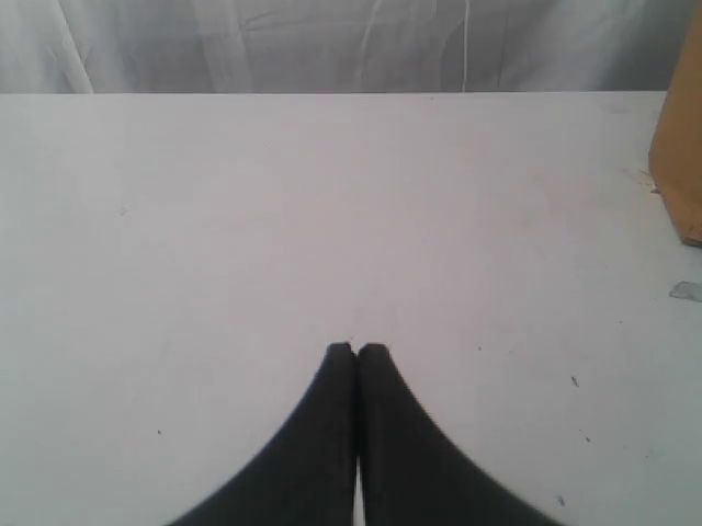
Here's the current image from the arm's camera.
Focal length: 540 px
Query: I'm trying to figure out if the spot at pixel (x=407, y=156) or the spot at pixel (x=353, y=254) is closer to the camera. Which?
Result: the spot at pixel (x=353, y=254)
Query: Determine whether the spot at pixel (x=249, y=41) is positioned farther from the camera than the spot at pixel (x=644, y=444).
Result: yes
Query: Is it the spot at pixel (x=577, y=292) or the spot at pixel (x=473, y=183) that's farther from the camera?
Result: the spot at pixel (x=473, y=183)
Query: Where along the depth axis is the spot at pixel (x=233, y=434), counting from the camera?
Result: approximately 28.7 centimeters
